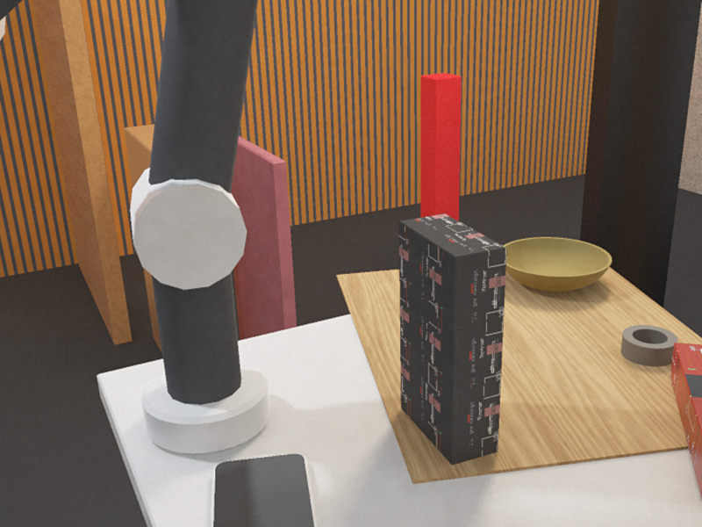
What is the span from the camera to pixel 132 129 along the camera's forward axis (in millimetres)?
2281

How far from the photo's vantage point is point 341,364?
2.445ft

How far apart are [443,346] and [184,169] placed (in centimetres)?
22.7

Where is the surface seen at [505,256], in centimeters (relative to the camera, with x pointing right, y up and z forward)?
(10.8, 0.5, 54.0)

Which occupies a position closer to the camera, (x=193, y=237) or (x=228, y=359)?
(x=193, y=237)

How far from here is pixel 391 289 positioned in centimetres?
90.6

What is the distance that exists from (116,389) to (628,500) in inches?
17.80

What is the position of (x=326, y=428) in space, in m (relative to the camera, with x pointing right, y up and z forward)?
(-0.020, -0.138, 0.644)

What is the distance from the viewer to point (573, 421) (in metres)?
0.637

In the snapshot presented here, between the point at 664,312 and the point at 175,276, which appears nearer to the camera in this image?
the point at 175,276

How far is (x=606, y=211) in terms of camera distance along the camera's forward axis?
1889 millimetres

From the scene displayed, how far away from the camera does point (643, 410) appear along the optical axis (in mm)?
648

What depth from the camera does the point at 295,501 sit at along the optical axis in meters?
0.545

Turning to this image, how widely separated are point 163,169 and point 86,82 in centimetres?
185.8

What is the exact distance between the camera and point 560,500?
54.9 centimetres

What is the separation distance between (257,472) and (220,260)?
16.1 cm

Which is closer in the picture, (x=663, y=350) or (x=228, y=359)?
(x=228, y=359)
